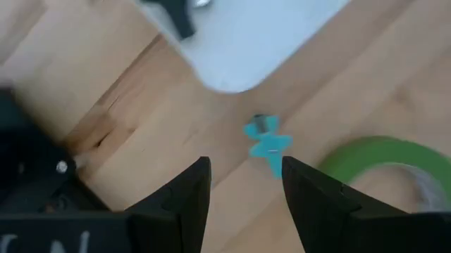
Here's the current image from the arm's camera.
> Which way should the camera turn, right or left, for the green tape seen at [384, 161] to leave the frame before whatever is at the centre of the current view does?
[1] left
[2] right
1
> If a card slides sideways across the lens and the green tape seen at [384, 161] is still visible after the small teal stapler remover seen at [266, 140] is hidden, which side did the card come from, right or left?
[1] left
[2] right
1
